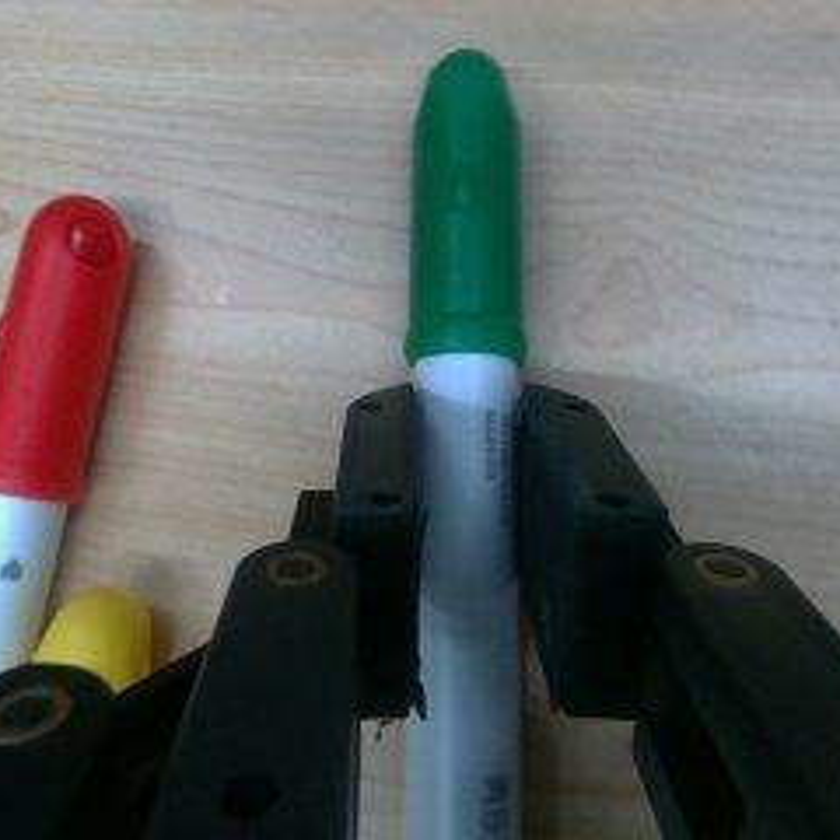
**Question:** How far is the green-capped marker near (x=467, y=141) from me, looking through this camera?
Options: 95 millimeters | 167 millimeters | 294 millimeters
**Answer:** 95 millimeters

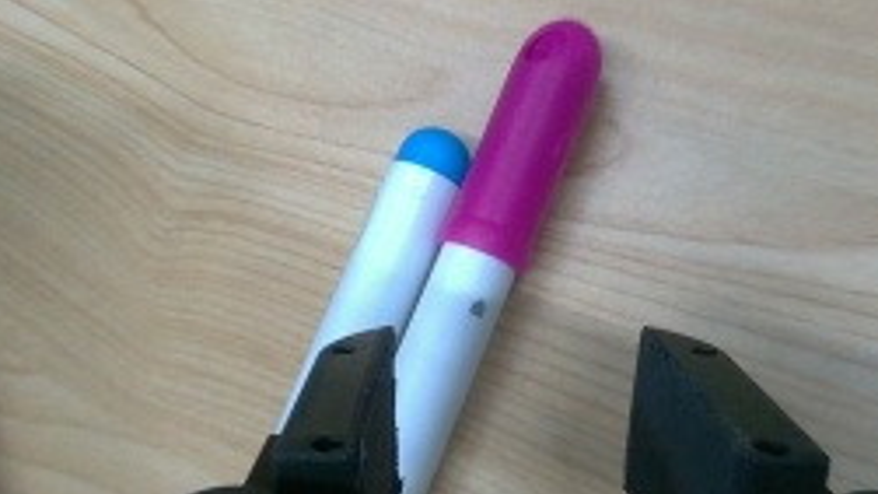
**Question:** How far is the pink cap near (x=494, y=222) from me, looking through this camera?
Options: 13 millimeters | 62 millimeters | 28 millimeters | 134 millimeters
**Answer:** 134 millimeters

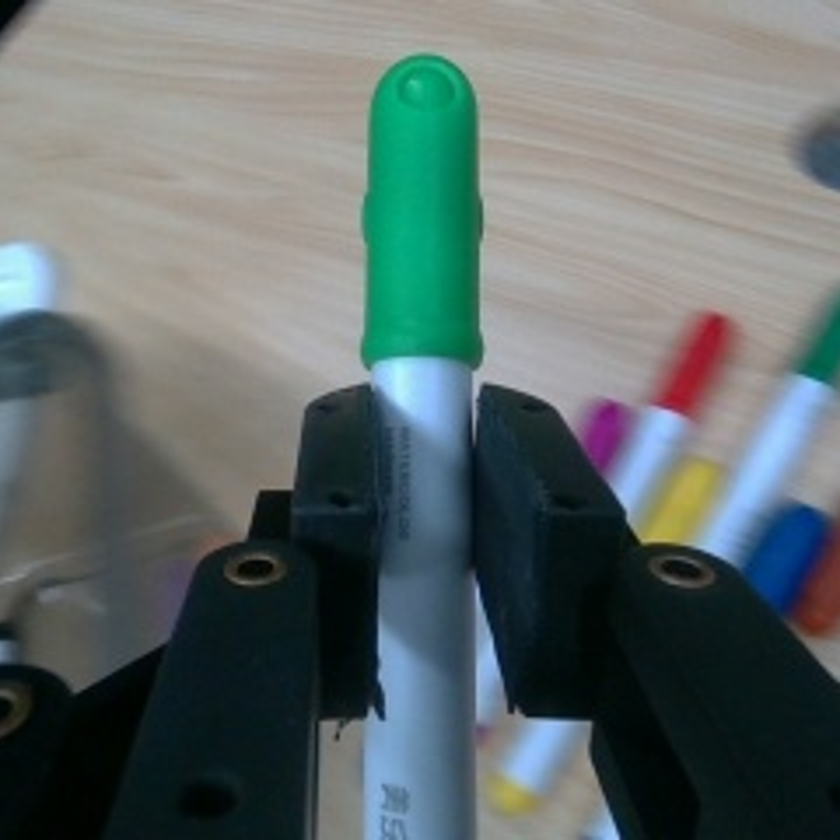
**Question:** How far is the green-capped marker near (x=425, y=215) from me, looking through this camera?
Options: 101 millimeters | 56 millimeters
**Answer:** 101 millimeters

